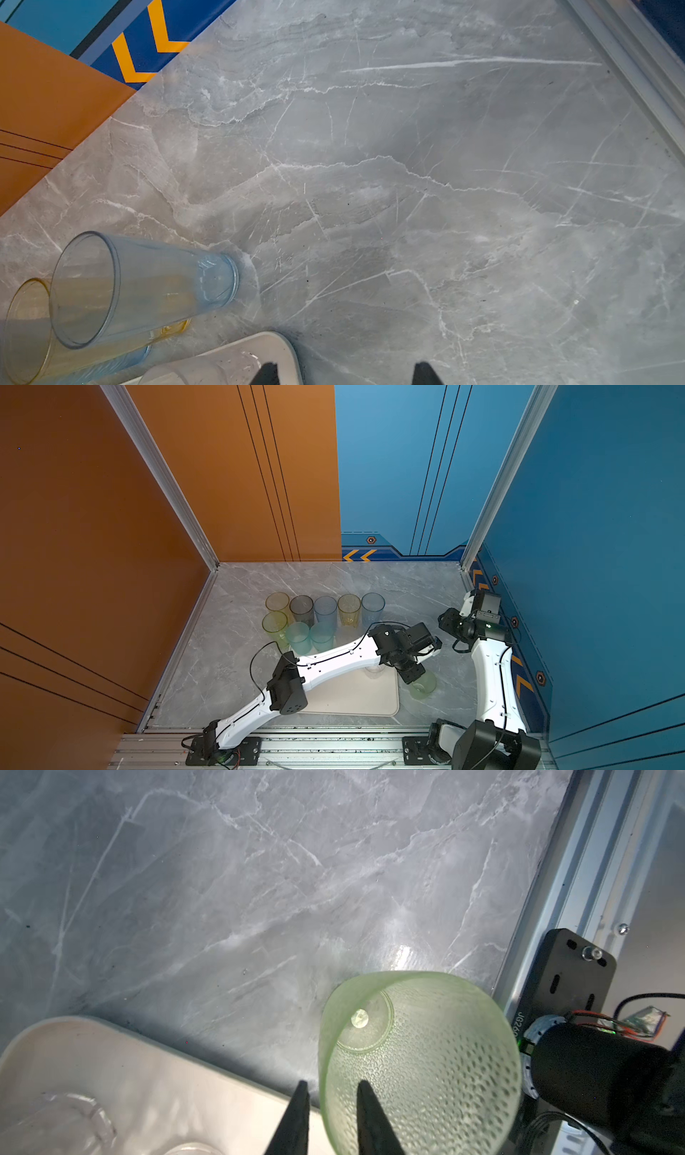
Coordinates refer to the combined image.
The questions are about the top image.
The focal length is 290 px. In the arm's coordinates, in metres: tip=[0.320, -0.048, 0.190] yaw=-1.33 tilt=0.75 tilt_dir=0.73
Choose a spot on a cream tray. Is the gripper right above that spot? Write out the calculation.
Cream tray: pixel (290, 360)
Going straight down, the gripper lands at: (431, 308)
Offset right in the image ~ -0.142 m
Offset up in the image ~ -0.054 m
Image right, in the arm's axes = (cos(yaw), sin(yaw)) = (cos(-1.33), sin(-1.33)) = (0.238, -0.971)
Image up, in the arm's axes = (-sin(yaw), cos(yaw)) = (0.971, 0.238)
Move = offset right * image right + offset up * image up = -0.142 * (0.238, -0.971) + (-0.054) * (0.971, 0.238) = (-0.086, 0.125) m
Target = tip + move = (0.320, -0.048) + (-0.086, 0.125) = (0.234, 0.077) m
Length of the move = sqrt((-0.086)**2 + 0.125**2) = 0.152 m
Lined up (within 0.02 m)? 0.152 >= 0.02, so no
